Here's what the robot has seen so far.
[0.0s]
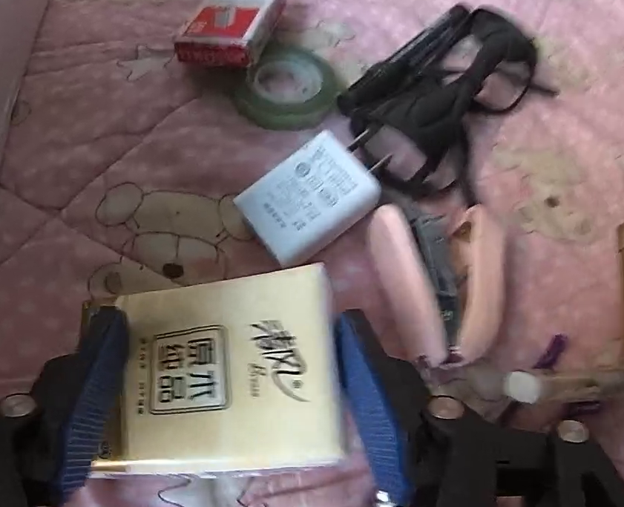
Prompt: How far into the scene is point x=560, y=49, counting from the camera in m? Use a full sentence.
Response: Point x=560, y=49 is at a depth of 0.270 metres.

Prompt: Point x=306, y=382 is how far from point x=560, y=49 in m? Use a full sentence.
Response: Measured point to point, point x=560, y=49 and point x=306, y=382 are 0.296 metres apart.

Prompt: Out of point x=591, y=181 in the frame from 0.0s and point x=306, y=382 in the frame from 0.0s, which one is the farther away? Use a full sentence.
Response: Between point x=591, y=181 in the frame from 0.0s and point x=306, y=382 in the frame from 0.0s, the greater distance from the camera belongs to point x=591, y=181 in the frame from 0.0s.

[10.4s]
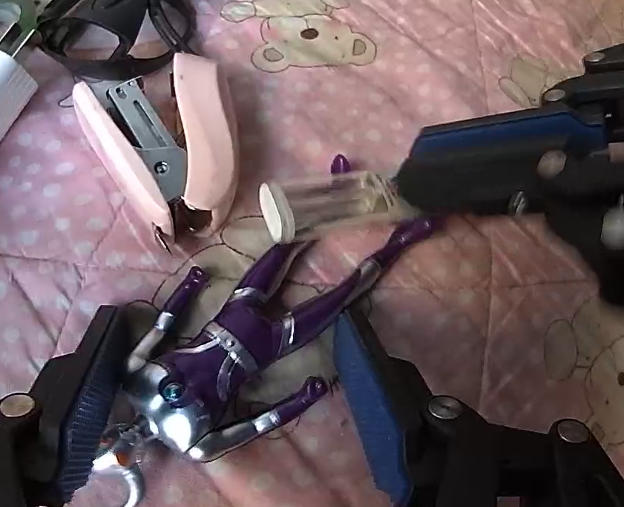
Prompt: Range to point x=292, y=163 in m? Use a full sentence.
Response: Point x=292, y=163 has a depth from the camera of 0.148 metres.

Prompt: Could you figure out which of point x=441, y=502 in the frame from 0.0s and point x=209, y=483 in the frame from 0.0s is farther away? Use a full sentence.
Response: Comparing point x=209, y=483 in the frame from 0.0s and point x=441, y=502 in the frame from 0.0s, the more distant object is point x=209, y=483 in the frame from 0.0s.

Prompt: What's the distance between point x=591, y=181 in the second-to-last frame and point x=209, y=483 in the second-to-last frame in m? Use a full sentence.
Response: The estimated distance from point x=209, y=483 in the second-to-last frame to point x=591, y=181 in the second-to-last frame is 0.230 metres.

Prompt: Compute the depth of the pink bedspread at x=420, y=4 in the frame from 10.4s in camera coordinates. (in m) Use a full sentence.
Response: Measured from the camera, the pink bedspread at x=420, y=4 in the frame from 10.4s is 0.202 metres away.

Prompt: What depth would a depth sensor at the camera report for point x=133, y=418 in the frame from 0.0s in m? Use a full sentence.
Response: From the look of it, point x=133, y=418 in the frame from 0.0s is 0.107 metres from the camera.

